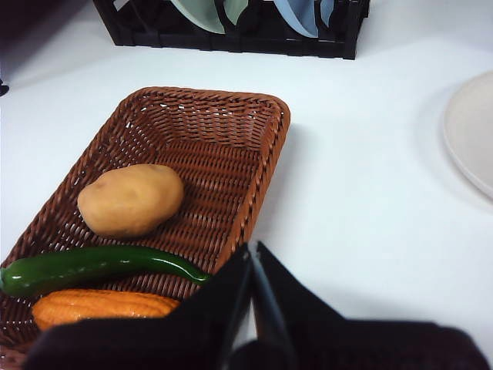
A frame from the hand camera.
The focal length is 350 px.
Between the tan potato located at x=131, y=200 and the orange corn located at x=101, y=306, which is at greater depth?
The tan potato, it's more distant.

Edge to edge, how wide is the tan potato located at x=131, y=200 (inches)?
Maybe 2.5 in.

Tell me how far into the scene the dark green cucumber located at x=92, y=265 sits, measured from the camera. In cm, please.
It's roughly 28.2 cm from the lens.

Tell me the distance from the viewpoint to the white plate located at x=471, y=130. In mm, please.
Looks like 365 mm.

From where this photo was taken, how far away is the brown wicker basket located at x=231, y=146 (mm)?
Estimated at 396 mm.

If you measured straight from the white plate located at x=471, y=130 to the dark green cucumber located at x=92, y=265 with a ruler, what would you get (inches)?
Estimated: 15.2 in.

